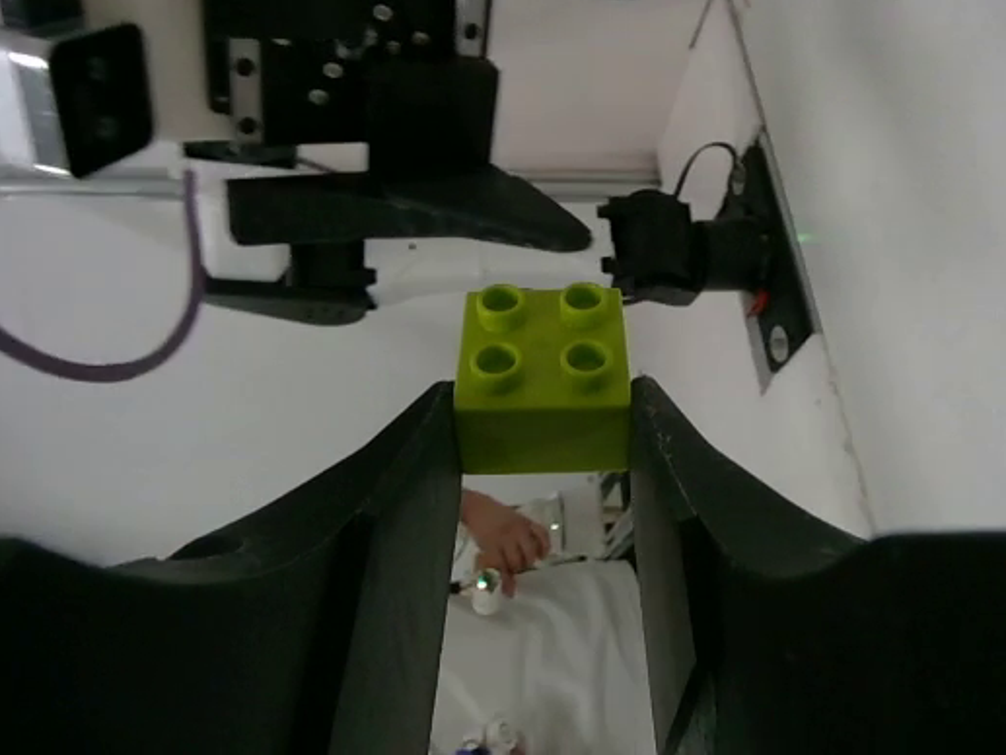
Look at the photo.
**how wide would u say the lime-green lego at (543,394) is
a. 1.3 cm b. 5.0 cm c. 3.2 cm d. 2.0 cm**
c.

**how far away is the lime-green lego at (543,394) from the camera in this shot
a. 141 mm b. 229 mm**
a.

